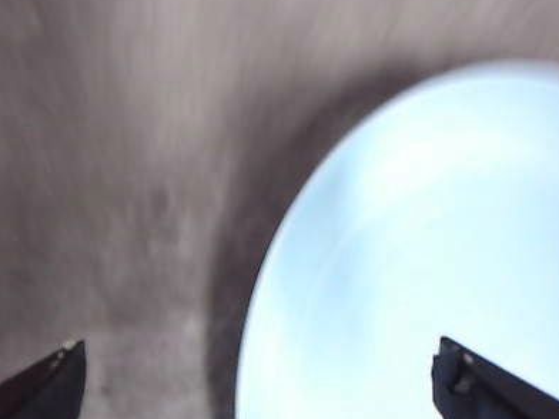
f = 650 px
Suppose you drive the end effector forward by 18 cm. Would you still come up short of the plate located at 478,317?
No.
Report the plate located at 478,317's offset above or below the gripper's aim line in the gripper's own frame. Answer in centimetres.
Down by 3.1 cm.
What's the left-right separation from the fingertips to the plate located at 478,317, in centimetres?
Right by 7.2 cm.
